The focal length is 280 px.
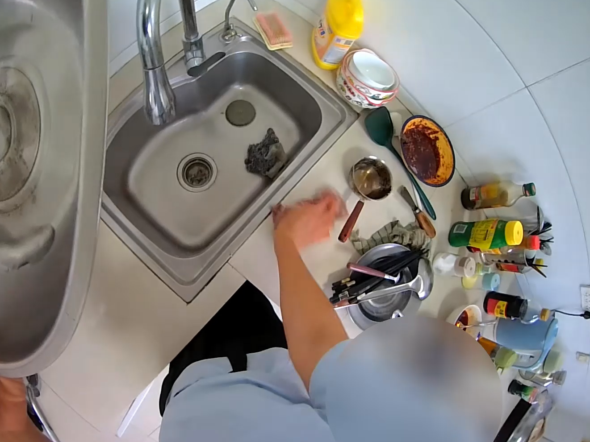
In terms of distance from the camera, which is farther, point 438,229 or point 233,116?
point 233,116

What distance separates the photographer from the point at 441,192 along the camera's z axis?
68.2cm

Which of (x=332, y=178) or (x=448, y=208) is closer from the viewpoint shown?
(x=332, y=178)

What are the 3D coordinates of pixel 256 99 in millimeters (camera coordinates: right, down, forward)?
(-104, -360, 748)

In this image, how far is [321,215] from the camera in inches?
21.95

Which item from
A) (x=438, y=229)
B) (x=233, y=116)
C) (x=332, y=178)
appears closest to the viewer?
(x=332, y=178)

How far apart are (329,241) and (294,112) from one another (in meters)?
0.373

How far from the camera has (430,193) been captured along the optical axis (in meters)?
0.668

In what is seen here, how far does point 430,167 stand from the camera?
64.4cm

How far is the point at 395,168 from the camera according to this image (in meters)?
0.647

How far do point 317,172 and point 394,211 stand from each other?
0.722 feet

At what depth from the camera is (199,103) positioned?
0.710m

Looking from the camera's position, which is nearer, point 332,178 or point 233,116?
point 332,178

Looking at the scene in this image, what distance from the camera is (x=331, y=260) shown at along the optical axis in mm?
582

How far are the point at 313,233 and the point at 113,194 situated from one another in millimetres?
504

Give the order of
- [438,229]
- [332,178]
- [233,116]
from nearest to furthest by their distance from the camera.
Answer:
1. [332,178]
2. [438,229]
3. [233,116]

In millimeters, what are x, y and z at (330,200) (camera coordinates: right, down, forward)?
(73, -42, 560)

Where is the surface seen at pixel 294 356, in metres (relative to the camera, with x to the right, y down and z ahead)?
(0.003, 0.170, 0.315)

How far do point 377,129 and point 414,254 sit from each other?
301mm

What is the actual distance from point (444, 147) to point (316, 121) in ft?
1.168

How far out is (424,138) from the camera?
65.2 centimetres

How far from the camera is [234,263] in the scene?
0.539 m

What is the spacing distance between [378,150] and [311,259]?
31.1 centimetres
